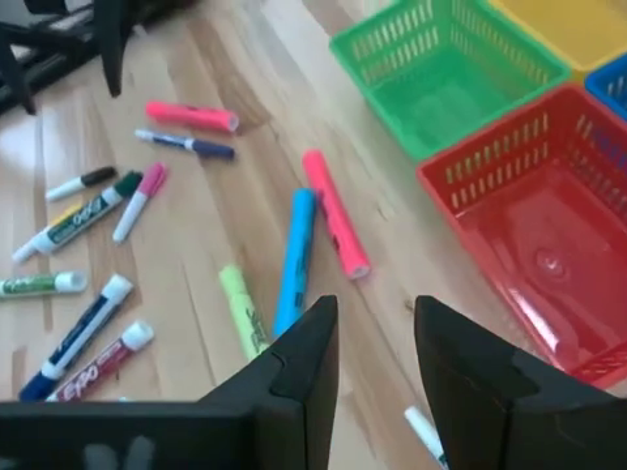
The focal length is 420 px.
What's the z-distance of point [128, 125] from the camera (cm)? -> approximately 48.6 cm
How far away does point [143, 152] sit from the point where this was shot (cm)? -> approximately 45.6 cm
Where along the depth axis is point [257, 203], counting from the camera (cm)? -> approximately 36.9 cm
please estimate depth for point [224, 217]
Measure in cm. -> approximately 37.5 cm
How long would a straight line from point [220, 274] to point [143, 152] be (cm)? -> approximately 20.4 cm
